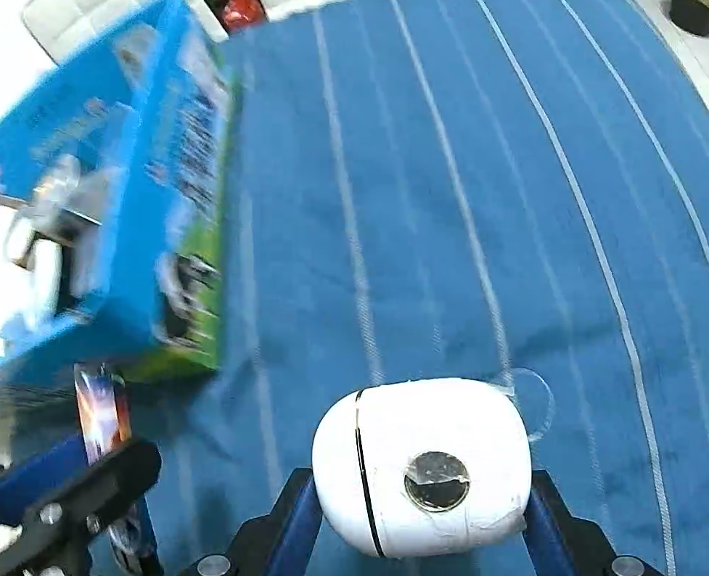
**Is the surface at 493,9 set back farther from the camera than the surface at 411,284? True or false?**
True.

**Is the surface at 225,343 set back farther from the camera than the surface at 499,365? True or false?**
True.

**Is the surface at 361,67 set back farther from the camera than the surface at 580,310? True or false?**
True.

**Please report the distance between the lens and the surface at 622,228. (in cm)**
21.9

